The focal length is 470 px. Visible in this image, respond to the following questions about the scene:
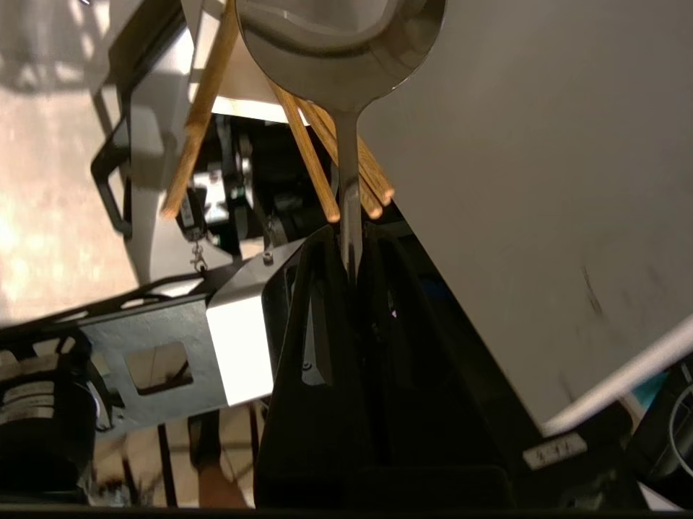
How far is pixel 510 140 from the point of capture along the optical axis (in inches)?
8.91

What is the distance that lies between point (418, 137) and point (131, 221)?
23.31 inches

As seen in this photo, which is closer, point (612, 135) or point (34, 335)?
point (612, 135)

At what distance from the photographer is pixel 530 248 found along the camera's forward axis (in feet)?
0.709

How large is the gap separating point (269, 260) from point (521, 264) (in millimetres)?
297

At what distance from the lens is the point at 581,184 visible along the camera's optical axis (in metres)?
0.196

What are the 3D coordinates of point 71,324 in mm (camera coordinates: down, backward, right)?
(58, -396, -246)

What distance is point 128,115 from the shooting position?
1.983 ft

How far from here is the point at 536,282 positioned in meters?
0.213

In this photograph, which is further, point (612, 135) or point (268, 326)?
point (268, 326)

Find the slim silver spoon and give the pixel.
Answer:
[343, 42]

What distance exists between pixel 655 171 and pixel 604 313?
54mm

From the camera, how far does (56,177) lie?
858 mm

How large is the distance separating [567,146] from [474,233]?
0.060m

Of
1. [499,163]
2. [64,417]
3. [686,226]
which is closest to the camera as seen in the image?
[686,226]

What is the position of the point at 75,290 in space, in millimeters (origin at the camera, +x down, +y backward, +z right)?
(74, -1070, -651)

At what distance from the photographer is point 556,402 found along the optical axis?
204mm

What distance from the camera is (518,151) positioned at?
0.222m
